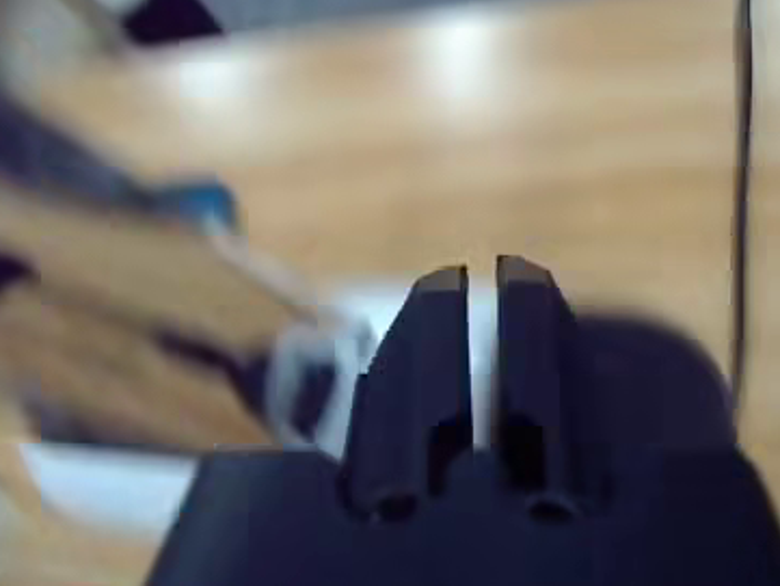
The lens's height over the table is 40.3 cm.
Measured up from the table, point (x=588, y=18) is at 0.0 cm.
